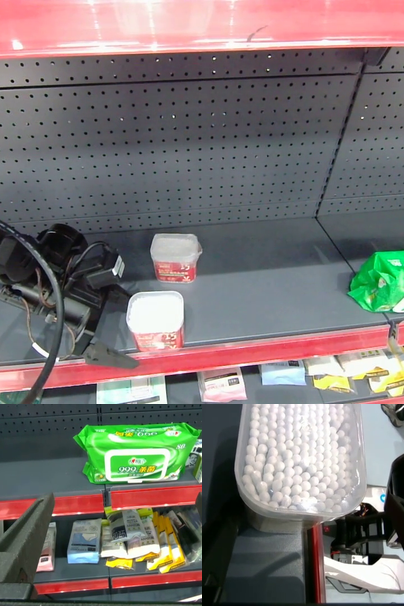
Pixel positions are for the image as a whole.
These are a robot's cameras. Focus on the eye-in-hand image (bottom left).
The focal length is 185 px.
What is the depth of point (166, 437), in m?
0.262
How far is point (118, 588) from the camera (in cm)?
66.3
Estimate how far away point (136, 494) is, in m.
0.309
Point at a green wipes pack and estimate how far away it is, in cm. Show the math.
Location: (134, 452)
Endpoints: (87, 454), (189, 452)
Apparent size = √((189 − 87)² + (454 − 452)²) = 102 px
Real size ≈ 15.4 cm
Distance from the camera = focal length × real size ÷ apparent size = 185 × 15.4 ÷ 102 = 27.9 cm
